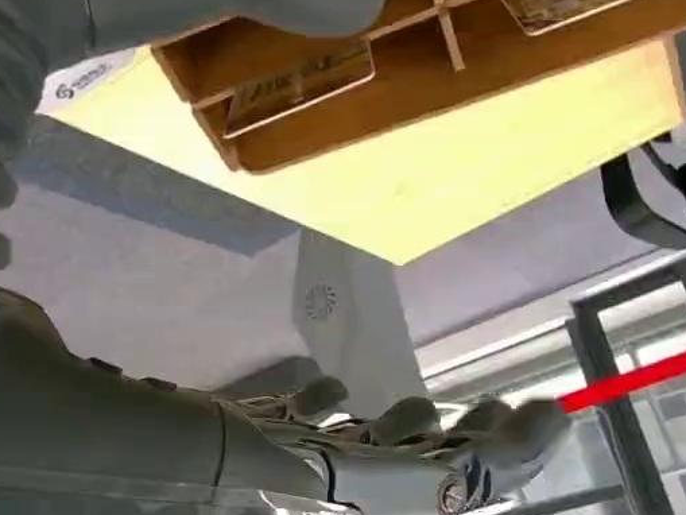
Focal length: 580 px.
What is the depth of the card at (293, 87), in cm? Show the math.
True size ≈ 5.5 cm
Edges: (228, 115), (370, 56)
Size in pixels = √((370 - 228)² + (115 - 56)²) = 154 px
Distance from the camera = focal length · true size / size in pixels = 580 · 5.5 / 154 = 20.7 cm
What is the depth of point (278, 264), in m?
2.224
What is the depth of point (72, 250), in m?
1.833
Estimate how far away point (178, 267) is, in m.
2.089
